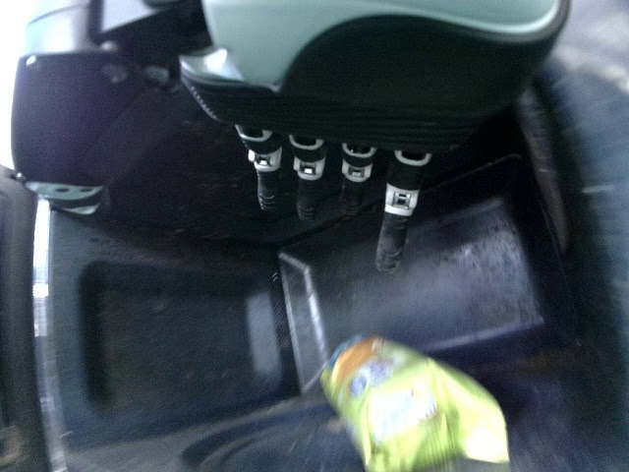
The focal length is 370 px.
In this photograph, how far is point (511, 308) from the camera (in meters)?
0.328

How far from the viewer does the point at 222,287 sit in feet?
1.313

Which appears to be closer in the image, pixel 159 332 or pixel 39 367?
pixel 39 367

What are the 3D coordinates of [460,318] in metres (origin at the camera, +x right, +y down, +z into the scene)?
(0.120, 0.089, 0.354)

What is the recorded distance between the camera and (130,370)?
28.8 centimetres

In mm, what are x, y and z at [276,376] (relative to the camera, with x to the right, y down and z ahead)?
(-78, 175, 418)

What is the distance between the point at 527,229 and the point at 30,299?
1.440 feet

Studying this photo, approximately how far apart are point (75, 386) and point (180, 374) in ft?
0.352

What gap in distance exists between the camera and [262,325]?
1.410ft

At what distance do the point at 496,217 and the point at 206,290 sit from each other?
0.312 meters

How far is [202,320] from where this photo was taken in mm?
369

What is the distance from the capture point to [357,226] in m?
0.422

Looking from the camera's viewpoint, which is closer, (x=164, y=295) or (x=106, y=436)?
(x=106, y=436)

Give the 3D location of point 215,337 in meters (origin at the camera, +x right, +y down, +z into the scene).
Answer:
(-0.136, 0.116, 0.374)

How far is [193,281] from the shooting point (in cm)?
37.1

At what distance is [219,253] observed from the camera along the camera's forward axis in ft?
1.326

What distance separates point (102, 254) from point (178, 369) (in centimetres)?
13.3

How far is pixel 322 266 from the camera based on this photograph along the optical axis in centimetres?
44.5

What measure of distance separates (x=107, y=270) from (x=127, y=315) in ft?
0.147

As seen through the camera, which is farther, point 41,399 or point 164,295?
point 164,295

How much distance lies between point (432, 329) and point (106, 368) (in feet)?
1.034
